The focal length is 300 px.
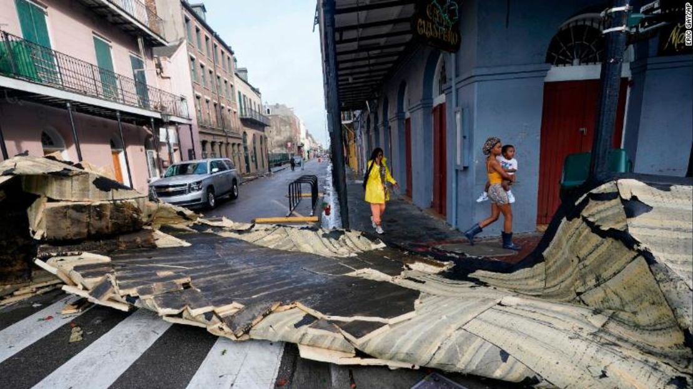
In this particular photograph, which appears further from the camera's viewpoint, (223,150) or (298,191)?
(223,150)

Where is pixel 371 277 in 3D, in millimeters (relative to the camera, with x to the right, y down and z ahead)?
(264, 866, 3131)

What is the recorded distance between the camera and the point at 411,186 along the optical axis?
35.7 ft

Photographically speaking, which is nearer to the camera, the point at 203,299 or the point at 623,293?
the point at 623,293

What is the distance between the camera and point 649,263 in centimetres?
169

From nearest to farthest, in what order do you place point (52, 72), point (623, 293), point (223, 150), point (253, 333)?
point (623, 293) < point (253, 333) < point (52, 72) < point (223, 150)

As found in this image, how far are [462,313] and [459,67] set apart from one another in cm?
550

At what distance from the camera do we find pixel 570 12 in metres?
5.27

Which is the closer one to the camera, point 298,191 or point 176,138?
point 298,191

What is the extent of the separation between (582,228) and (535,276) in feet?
2.01

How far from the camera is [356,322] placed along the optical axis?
2182mm

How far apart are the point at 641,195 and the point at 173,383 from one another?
11.7 ft

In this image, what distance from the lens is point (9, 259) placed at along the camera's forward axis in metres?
3.88

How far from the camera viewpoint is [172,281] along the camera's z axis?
2.97 meters

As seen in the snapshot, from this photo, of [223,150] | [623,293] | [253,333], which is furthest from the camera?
[223,150]

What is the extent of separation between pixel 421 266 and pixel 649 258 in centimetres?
202

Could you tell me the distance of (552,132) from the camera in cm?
602

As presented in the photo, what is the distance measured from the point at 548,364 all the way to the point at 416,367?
0.78m

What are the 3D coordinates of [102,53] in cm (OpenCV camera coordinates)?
(-1111, -643, 1368)

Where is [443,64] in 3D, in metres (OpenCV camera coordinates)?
(2.44, -3.26, 7.53)

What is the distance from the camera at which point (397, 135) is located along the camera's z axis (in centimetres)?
1140

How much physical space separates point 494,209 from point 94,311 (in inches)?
238

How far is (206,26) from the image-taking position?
27.7 metres
